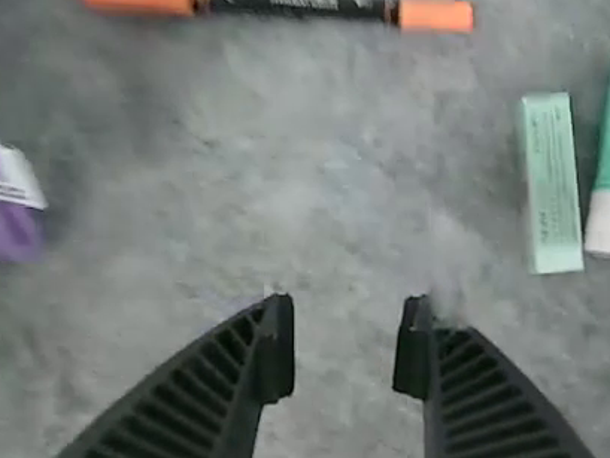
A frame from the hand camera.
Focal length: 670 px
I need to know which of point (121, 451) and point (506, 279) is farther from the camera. point (506, 279)
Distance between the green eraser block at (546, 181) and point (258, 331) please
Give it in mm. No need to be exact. 148mm
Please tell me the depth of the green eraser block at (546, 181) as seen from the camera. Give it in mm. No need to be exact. 231mm
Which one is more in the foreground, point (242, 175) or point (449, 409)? point (449, 409)
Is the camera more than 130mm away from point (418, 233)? yes
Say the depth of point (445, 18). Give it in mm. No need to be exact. 242mm
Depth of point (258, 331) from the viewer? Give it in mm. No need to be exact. 122mm
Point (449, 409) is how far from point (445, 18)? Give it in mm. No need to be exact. 179mm
